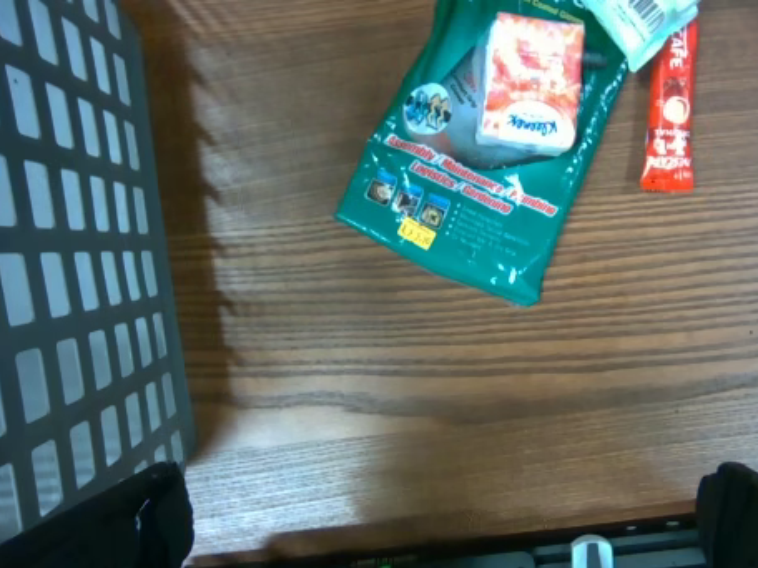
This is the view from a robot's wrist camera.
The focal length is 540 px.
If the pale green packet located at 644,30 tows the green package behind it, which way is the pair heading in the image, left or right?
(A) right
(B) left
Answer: (A) right
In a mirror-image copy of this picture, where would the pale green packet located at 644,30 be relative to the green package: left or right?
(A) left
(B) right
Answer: (A) left
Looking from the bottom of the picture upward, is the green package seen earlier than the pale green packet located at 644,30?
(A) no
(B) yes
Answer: (B) yes
